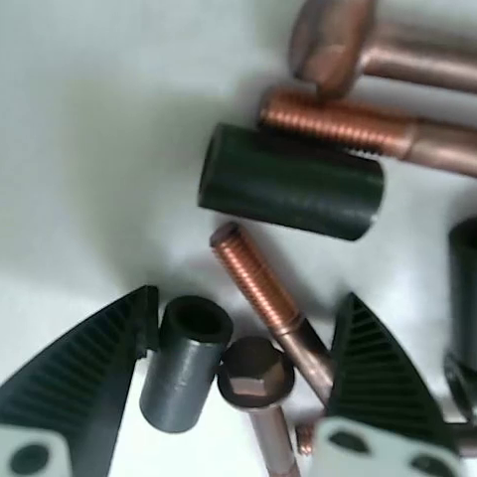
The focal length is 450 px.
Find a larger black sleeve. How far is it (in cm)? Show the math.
Location: (292, 183)
Opposite edges: (204, 163), (380, 201)
Span in the image = √((380 - 204)² + (201 - 163)²) = 180 px
Physical span ≈ 3.9 cm
Depth = focal length × physical span / span in the image = 450 × 3.9 / 180 = 9.8 cm
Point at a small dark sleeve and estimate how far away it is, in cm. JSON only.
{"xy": [188, 363], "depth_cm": 12.2}
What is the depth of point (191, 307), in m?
0.13
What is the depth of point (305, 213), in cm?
10.2
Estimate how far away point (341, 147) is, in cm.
10.2
